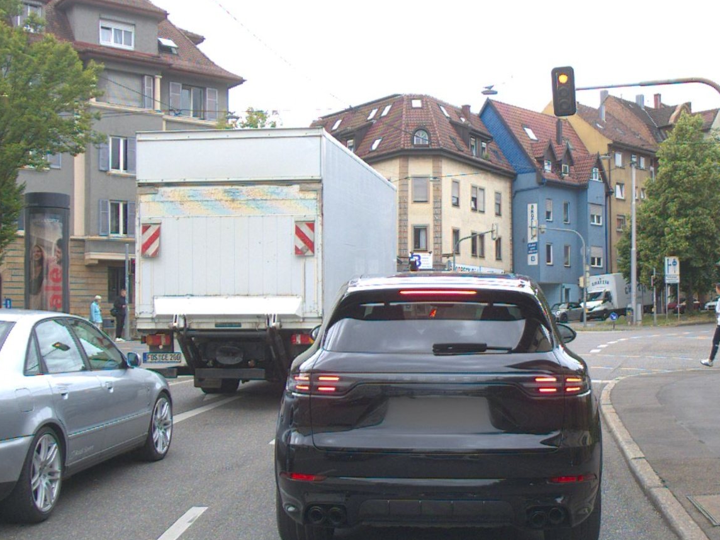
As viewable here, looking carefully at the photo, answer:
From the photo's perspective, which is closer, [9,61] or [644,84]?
[644,84]

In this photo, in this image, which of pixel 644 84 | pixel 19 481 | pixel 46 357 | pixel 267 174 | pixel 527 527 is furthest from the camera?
pixel 644 84

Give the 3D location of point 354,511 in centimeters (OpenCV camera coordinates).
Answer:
(-3, 127, 557)

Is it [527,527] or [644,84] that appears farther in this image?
[644,84]

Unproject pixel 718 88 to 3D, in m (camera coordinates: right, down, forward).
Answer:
(7.16, -3.46, 19.97)

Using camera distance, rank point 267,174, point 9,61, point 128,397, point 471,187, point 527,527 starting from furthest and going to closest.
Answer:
point 471,187 → point 9,61 → point 267,174 → point 128,397 → point 527,527

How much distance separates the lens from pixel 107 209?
5374 cm

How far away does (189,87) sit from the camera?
2295 inches

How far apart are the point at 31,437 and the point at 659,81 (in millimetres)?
17265

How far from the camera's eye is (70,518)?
7.02 metres

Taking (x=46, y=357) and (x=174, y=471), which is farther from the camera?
(x=174, y=471)

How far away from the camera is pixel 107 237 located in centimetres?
5372

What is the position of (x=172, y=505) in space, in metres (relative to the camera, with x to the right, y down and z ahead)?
(-1.35, 1.62, 7.40)

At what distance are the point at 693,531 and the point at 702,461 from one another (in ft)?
7.36

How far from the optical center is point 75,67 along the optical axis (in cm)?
3199

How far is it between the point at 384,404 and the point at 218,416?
7.52 m

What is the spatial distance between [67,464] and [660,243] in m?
60.6

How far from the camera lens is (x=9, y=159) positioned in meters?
28.6

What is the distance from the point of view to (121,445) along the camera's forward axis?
27.5ft

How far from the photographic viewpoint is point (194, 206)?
1354 centimetres

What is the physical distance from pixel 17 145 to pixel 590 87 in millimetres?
16553

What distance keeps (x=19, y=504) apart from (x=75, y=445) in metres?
0.82

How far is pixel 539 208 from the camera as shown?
77.5 m
